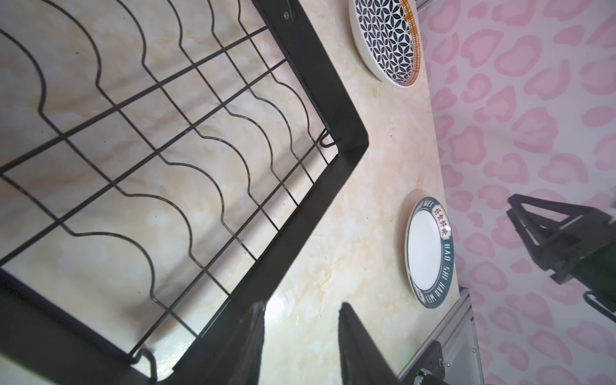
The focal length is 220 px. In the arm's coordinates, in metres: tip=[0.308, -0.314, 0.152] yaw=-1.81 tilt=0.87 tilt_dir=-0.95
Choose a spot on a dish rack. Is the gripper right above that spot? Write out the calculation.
Dish rack: at (311, 182)
Going straight down, the gripper lands at: (214, 268)
Gap right in the picture ≈ 0.114 m
Gap up in the picture ≈ 0.088 m
Picture right, in the arm's axes = (cos(yaw), sin(yaw)) = (cos(-1.81), sin(-1.81)) = (-0.237, -0.972)
Picture up, in the arm's axes = (-sin(yaw), cos(yaw)) = (0.972, -0.237)
Move = gap right · picture right + gap up · picture up = 0.114 · (-0.237, -0.972) + 0.088 · (0.972, -0.237) = (0.059, -0.132) m
Goal = tip + move = (0.308, -0.314) + (0.059, -0.132) = (0.367, -0.446) m
Distance to move = √(0.059² + (-0.132)²) = 0.145 m
Lined up (within 0.02 m)? 0.145 ≥ 0.02, so no
